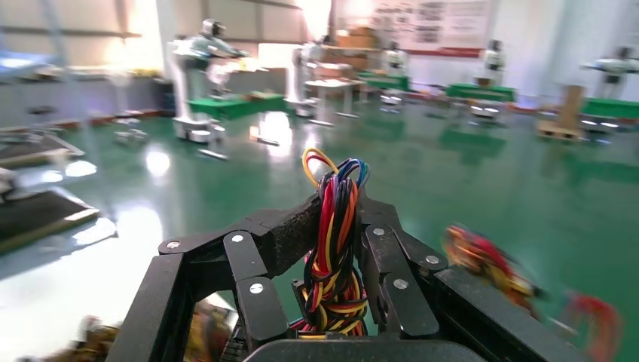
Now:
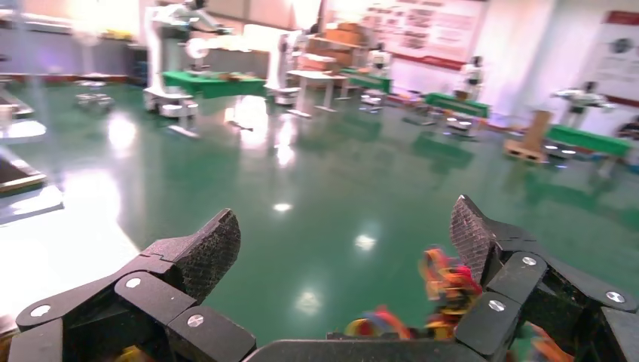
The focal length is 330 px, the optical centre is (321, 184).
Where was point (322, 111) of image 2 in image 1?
[344, 117]
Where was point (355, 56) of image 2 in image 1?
[369, 59]
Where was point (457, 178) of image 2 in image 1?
[490, 167]
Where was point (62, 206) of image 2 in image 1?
[116, 235]
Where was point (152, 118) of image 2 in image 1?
[184, 144]
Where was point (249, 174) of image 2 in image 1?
[279, 187]
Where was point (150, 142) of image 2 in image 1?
[184, 167]
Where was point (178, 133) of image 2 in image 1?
[209, 155]
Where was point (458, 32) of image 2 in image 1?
[472, 19]
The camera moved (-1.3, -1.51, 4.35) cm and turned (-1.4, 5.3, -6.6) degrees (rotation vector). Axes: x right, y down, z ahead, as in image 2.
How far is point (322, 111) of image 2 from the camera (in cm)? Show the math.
Same point in image 1: (344, 117)
Lens distortion: small
Without the rotation = (344, 117) rotated by (1.4, -5.3, 6.6) degrees = (322, 110)
Shift in y = 110 - 111 = -1 px, too small to triangulate
Estimated depth ≈ 526.2 cm
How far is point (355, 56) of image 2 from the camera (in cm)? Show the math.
Same point in image 1: (369, 59)
Lens distortion: small
Without the rotation = (369, 59) rotated by (1.4, -5.3, 6.6) degrees = (353, 56)
Shift in x = 353 - 355 = -2 px, too small to triangulate
Estimated depth ≈ 618.9 cm
